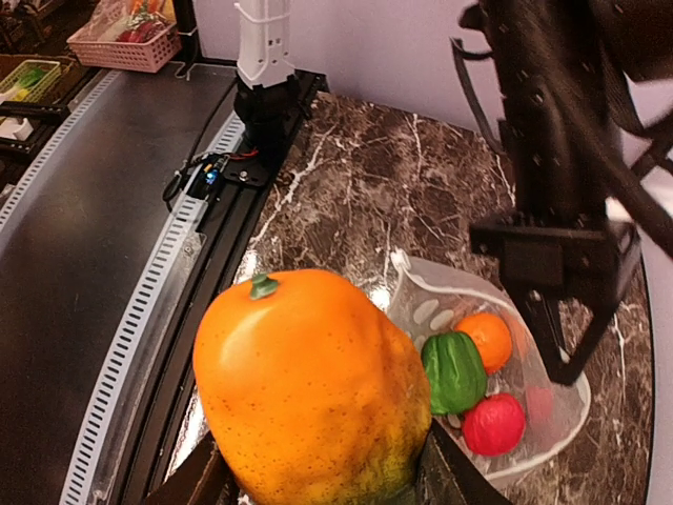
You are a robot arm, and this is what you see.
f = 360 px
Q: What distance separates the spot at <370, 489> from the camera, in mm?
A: 70 mm.
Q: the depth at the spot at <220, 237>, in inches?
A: 19.1 in.
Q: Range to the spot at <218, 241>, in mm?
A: 482 mm.
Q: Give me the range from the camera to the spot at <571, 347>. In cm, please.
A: 43.8 cm.
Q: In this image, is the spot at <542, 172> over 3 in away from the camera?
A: Yes.
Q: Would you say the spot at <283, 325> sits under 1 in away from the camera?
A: No.
